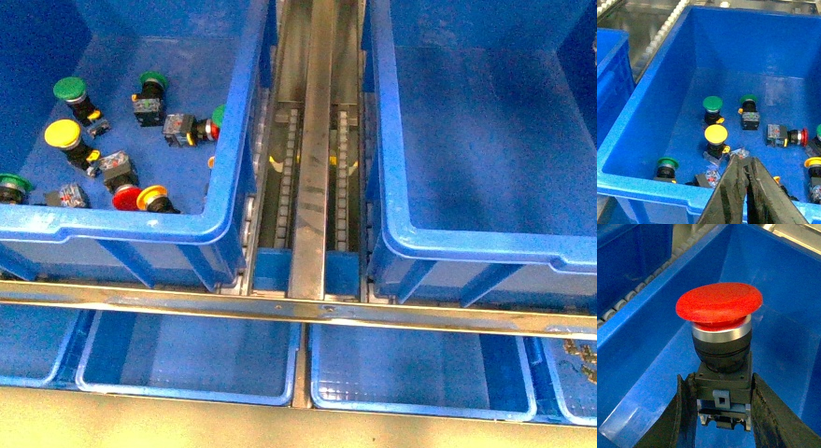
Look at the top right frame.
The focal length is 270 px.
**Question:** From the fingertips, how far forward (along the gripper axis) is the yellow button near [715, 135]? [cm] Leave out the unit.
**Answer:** 28.5

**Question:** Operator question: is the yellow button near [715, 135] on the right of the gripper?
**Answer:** no

